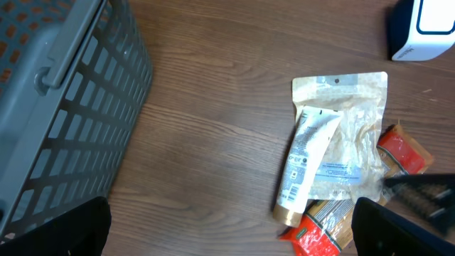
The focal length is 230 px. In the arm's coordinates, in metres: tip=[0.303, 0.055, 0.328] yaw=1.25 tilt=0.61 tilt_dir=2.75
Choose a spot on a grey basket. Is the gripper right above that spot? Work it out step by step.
Grey basket: at (76, 64)
Spot straight below the gripper: (219, 175)
Gap right in the image ≈ -0.119 m
Gap up in the image ≈ 0.098 m
Image right, in the arm's axes = (cos(yaw), sin(yaw)) = (cos(1.25), sin(1.25)) = (0.315, 0.949)
Image up, in the arm's axes = (-sin(yaw), cos(yaw)) = (-0.949, 0.315)
Move = gap right * image right + gap up * image up = -0.119 * (0.315, 0.949) + 0.098 * (-0.949, 0.315) = (-0.130, -0.082) m
Target = tip + move = (0.303, 0.055) + (-0.130, -0.082) = (0.173, -0.027) m
Distance to move = sqrt((-0.130)^2 + (-0.082)^2) = 0.154 m
Lined up (within 0.02 m)? 0.154 >= 0.02, so no
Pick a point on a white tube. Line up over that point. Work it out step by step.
White tube: at (320, 120)
Spot straight below the gripper: (219, 175)
Gap right in the image ≈ 0.176 m
Gap up in the image ≈ 0.098 m
Image right, in the arm's axes = (cos(yaw), sin(yaw)) = (cos(1.25), sin(1.25)) = (0.315, 0.949)
Image up, in the arm's axes = (-sin(yaw), cos(yaw)) = (-0.949, 0.315)
Move = gap right * image right + gap up * image up = 0.176 * (0.315, 0.949) + 0.098 * (-0.949, 0.315) = (-0.038, 0.198) m
Target = tip + move = (0.303, 0.055) + (-0.038, 0.198) = (0.265, 0.253) m
Distance to move = sqrt((-0.038)^2 + 0.198^2) = 0.202 m
Lined up before moving (within 0.02 m)? 0.202 >= 0.02, so no
